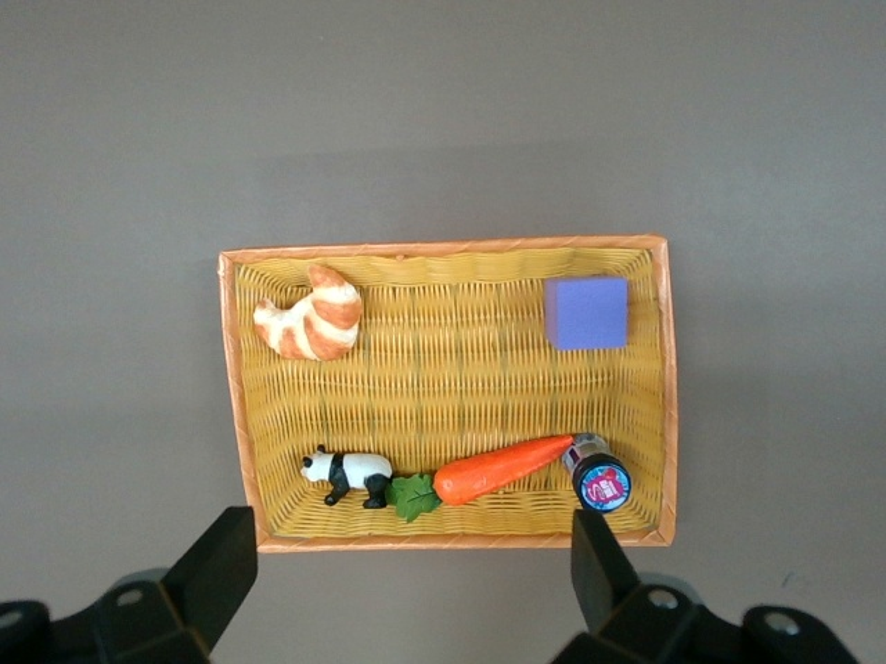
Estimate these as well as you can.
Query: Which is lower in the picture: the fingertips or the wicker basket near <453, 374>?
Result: In the picture, the fingertips appear lower than the wicker basket near <453, 374>.
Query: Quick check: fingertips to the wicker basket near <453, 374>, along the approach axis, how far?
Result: 37.7 cm ahead.
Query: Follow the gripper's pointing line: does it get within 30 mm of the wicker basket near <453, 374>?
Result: yes
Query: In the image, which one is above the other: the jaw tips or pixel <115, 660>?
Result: The jaw tips appear above pixel <115, 660> in the image.
